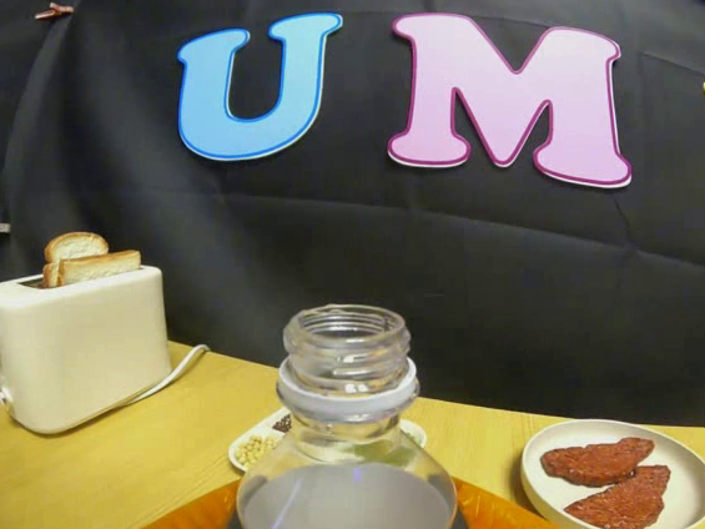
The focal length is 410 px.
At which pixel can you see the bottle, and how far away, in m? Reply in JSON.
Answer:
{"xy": [346, 497], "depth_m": 0.081}

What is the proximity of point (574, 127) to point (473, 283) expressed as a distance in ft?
0.944

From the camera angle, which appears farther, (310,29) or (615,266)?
(310,29)

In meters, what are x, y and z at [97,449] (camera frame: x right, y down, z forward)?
(-0.235, 0.184, 0.283)

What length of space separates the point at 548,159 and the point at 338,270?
33.5 centimetres

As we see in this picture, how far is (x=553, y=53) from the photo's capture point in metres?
0.465

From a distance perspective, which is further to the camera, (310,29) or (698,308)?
(310,29)

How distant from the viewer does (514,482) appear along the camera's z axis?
0.279 meters

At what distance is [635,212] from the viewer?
1.476 ft

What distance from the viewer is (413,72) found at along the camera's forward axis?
523mm

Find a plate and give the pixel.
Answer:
[688, 497]

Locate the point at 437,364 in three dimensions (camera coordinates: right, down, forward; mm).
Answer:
(117, 156, 534)

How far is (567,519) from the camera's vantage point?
0.644 feet

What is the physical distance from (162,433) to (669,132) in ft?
2.506

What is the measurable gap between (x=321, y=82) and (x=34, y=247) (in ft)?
2.556

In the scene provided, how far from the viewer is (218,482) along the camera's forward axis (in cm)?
26.7

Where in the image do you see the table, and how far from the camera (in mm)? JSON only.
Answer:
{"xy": [70, 474], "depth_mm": 233}

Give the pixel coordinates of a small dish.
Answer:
[261,447]

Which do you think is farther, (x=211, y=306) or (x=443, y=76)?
(x=211, y=306)

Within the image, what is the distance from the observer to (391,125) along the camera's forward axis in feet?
1.758

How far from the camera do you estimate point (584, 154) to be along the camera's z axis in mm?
466

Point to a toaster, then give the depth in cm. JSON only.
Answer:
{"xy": [76, 348], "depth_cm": 31.8}
